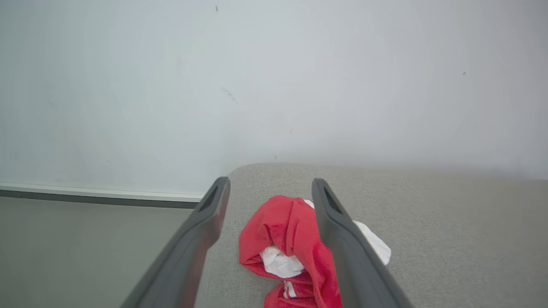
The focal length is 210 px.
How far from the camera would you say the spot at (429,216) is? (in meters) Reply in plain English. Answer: The camera is separated from the spot at (429,216) by 0.363 m.
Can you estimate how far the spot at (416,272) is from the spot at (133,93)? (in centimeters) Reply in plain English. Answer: The direct distance between the spot at (133,93) and the spot at (416,272) works out to 62.2 cm.
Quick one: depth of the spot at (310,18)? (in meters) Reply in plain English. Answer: From the viewpoint of this photo, the spot at (310,18) is 0.369 m away.
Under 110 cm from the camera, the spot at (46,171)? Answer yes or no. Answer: Yes.
